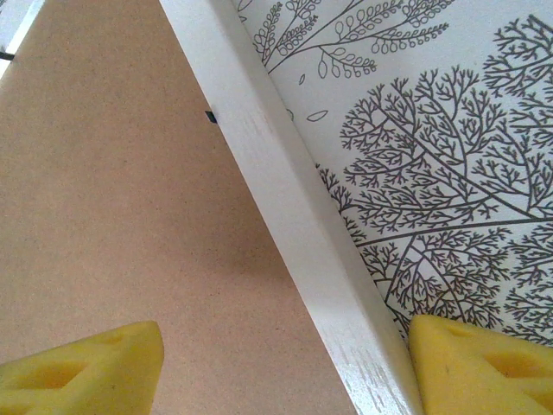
depth from camera for the spot at column 519, row 299
Measure in inches.

3.1 in

Which is closer to where the photo was taken from, the spot at column 256, row 158 or the spot at column 226, row 381?

the spot at column 256, row 158

Could you estimate how far the spot at column 281, row 307 is from the camera? Measure in inches.

4.5 in

is the spot at column 15, row 263 more distant from the lens than the spot at column 396, row 201
Reply YES or NO.

YES

Checking: how far is the spot at column 185, row 35 from my camera right now? Measure in inches.

4.1 in

